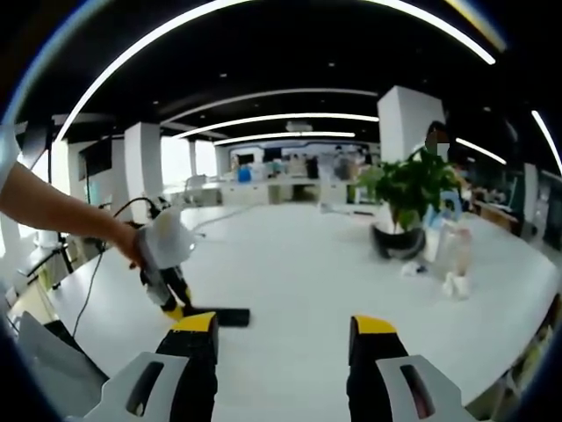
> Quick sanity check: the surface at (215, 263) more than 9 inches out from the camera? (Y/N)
Y
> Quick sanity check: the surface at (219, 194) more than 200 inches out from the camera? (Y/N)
N
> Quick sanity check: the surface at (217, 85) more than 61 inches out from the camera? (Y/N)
Y
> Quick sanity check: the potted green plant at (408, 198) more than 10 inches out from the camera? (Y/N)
Y
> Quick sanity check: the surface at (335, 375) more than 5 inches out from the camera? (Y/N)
Y
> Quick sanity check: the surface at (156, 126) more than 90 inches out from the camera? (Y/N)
Y
